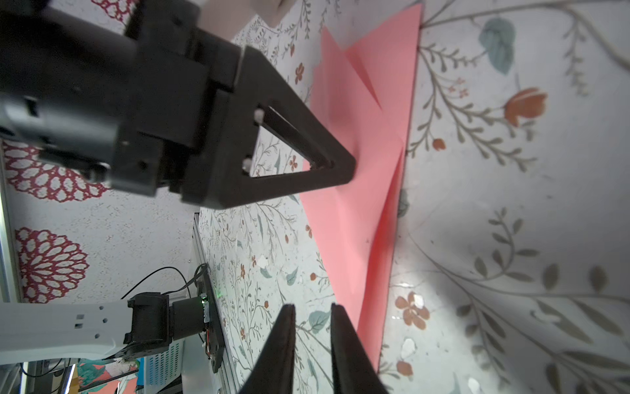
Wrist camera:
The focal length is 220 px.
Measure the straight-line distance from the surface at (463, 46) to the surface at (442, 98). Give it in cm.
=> 2.0 centimetres
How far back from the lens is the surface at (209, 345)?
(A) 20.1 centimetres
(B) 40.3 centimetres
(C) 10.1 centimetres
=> B
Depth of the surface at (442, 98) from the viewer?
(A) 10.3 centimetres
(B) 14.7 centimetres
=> A
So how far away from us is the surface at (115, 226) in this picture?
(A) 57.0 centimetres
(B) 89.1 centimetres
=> A
